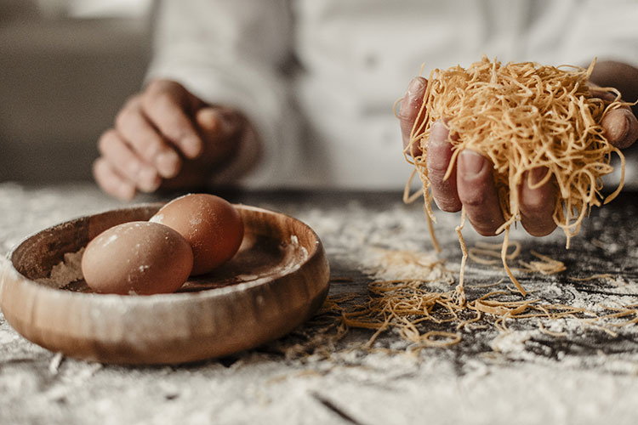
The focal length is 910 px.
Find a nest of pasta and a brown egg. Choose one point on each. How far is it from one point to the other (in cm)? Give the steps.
Nest of pasta: at (523, 133), depth ≈ 47.3 cm
Brown egg: at (137, 259), depth ≈ 46.2 cm
Difference in the image plane ≈ 21.0 cm
Depth difference = 47.3 - 46.2 = 1.1 cm
Straight-line distance = √(difference in the image plane² + depth difference²) = √(21.0² + 1.1²) = 21.0 cm
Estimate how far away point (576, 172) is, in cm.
47.6
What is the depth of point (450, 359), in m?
0.452
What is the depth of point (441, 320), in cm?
49.2
